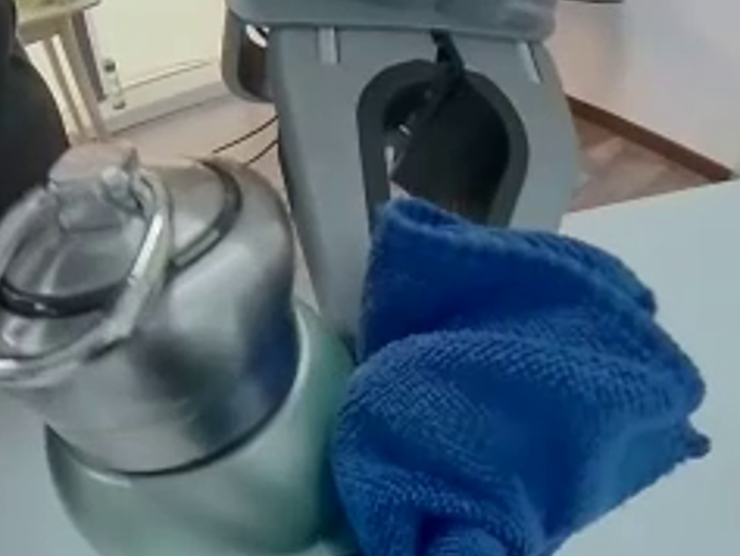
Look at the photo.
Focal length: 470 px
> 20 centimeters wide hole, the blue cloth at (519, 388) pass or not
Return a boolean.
true
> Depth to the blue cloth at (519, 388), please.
The depth is 9.5 centimeters.
